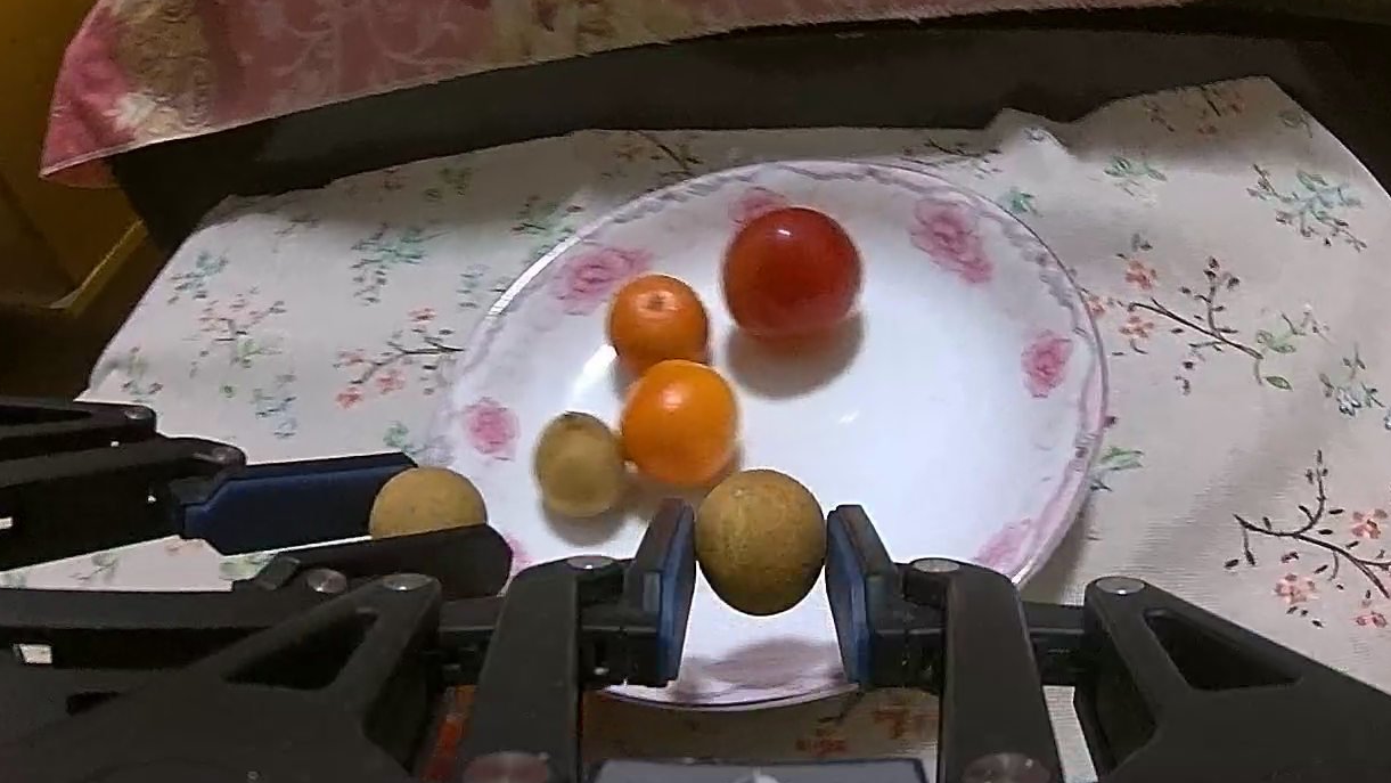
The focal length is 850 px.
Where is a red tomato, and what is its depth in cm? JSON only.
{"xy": [791, 271], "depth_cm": 23.8}
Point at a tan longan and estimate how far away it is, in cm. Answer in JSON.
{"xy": [580, 465], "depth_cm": 21.8}
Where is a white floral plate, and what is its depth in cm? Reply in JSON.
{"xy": [976, 402], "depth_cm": 22.7}
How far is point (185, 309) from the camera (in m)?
0.36
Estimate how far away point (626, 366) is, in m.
0.26
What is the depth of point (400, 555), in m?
0.14
